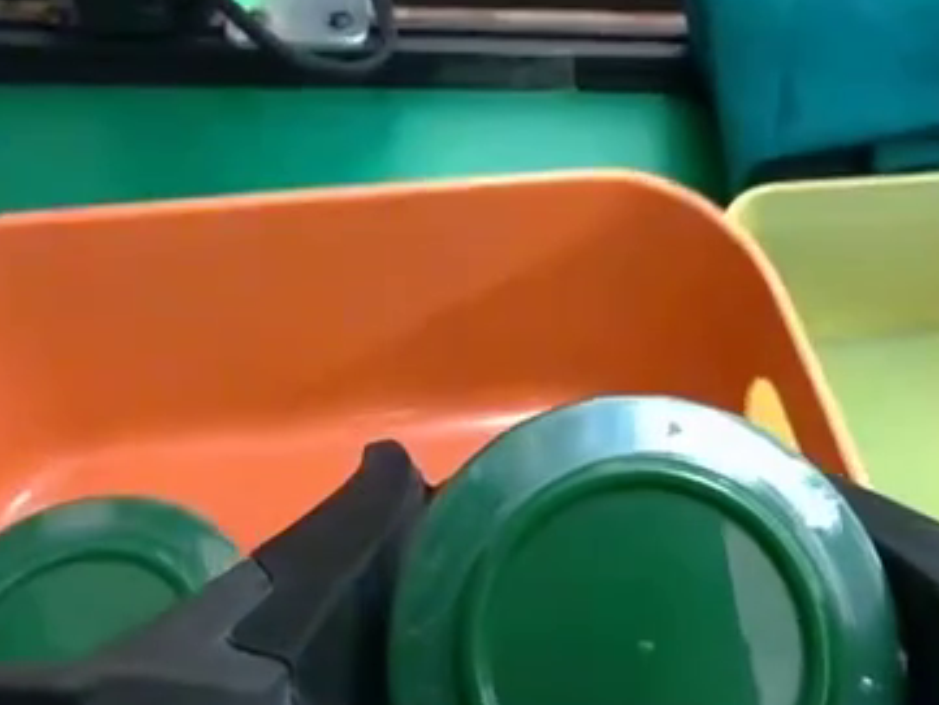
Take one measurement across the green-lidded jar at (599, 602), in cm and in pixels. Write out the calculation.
Actual size ≈ 4.0 cm
Endpoints: (396, 602), (888, 602)
Apparent size = 888 - 396 = 492 px
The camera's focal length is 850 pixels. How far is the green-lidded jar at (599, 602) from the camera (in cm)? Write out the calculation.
Depth = focal length · actual size / apparent size = 850 · 4.0 / 492 = 6.9 cm
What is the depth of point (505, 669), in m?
0.06
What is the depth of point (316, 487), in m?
0.22
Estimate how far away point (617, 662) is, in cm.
6.4
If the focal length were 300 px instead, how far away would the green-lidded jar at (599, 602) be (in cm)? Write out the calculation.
Depth = focal length · actual size / apparent size = 300 · 4.0 / 492 = 2.4 cm
